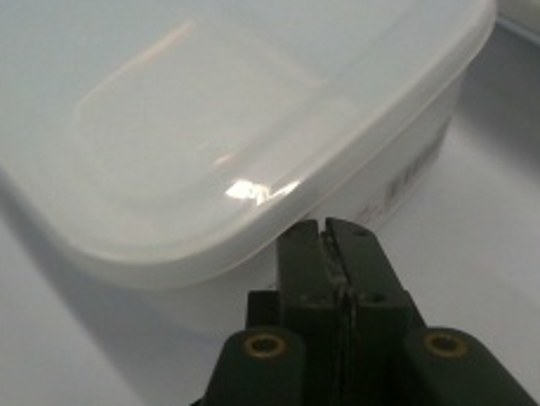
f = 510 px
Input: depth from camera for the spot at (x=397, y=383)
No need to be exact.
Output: Its depth is about 3in.
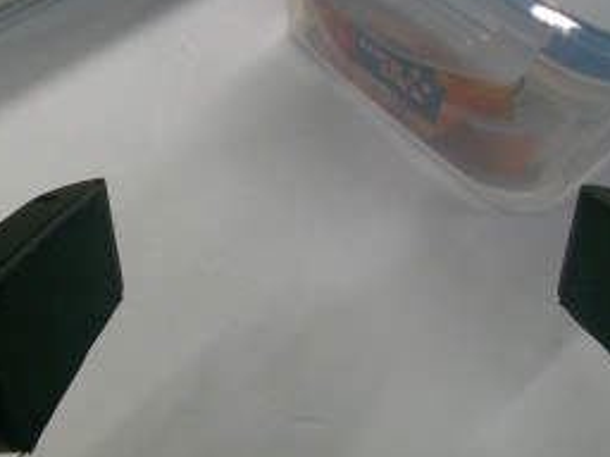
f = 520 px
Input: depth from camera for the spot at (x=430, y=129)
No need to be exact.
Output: Its depth is about 6in.
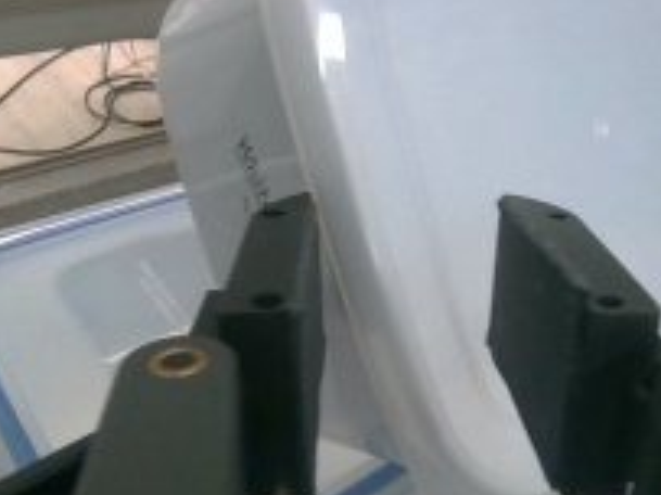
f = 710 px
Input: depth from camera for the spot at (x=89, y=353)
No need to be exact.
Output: Its depth is about 7in.
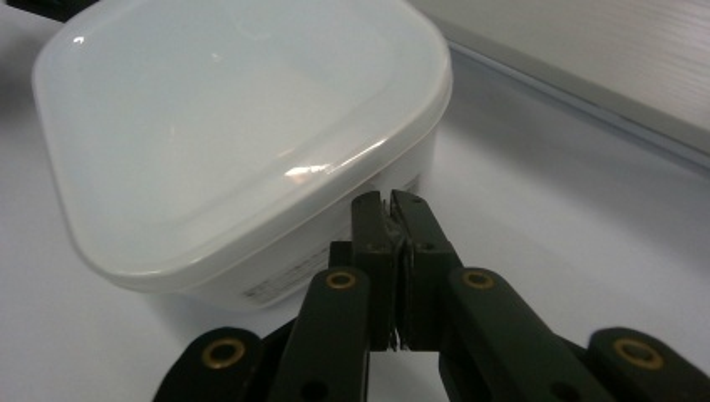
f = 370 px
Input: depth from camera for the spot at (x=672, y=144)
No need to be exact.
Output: Its depth is about 5in.
